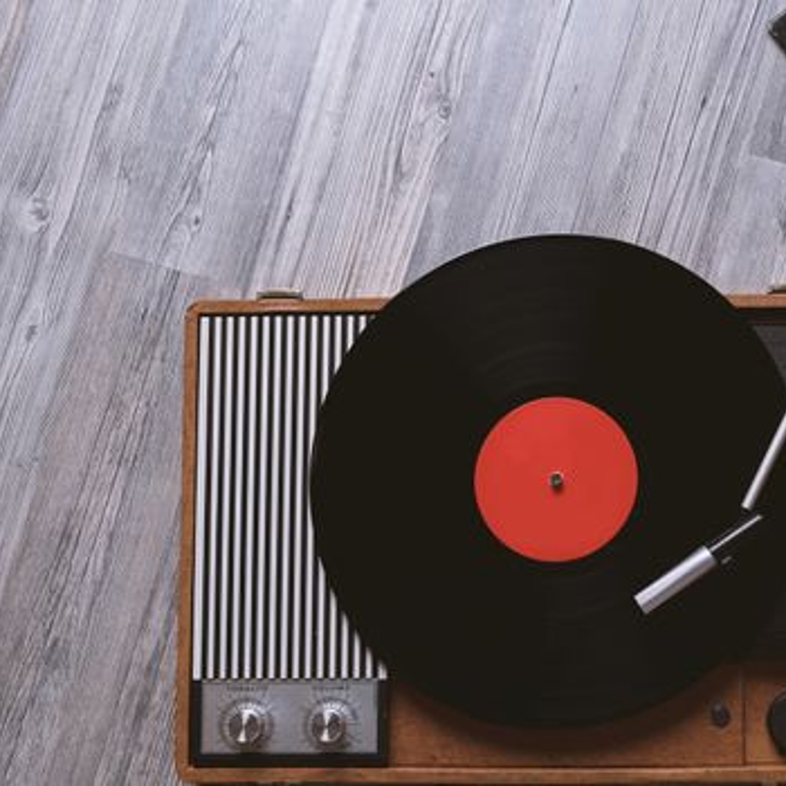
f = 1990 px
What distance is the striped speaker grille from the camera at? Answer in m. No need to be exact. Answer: In camera coordinates, the striped speaker grille has a depth of 1.3 m.
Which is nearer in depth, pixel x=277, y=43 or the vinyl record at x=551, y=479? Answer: In this photo, of pixel x=277, y=43 and the vinyl record at x=551, y=479, the one closer to the camera is the vinyl record at x=551, y=479.
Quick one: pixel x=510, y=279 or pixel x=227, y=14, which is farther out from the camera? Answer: Out of pixel x=227, y=14 and pixel x=510, y=279, the one further from the camera is pixel x=227, y=14.
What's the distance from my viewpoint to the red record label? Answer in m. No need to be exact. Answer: In this image, the depth of the red record label is roughly 1.2 m.
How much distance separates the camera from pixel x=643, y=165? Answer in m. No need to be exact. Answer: The distance from the camera to pixel x=643, y=165 is 1.4 m.
